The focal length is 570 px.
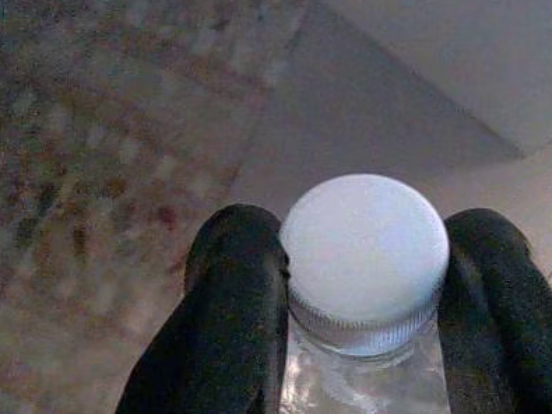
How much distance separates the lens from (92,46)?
0.745 m

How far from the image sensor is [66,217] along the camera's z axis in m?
0.718

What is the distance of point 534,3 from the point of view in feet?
1.321

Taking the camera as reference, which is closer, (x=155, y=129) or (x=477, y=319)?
(x=477, y=319)

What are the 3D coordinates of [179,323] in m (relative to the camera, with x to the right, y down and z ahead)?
(-0.012, 0.014, 0.071)

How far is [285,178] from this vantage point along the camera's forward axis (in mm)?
682

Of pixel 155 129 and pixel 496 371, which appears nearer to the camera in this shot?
pixel 496 371

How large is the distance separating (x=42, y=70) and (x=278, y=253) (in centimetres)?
75.1

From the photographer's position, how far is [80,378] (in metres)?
0.690

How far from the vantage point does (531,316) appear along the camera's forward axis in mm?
65

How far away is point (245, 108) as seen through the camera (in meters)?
0.701

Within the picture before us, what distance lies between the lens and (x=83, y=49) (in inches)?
29.41

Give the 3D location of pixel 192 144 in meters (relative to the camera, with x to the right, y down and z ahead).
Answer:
(-0.102, -0.076, 0.706)

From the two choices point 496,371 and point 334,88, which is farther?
point 334,88

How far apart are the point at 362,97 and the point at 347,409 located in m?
0.597

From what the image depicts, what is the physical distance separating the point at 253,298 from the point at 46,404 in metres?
0.709

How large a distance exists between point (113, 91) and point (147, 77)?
4.6 centimetres
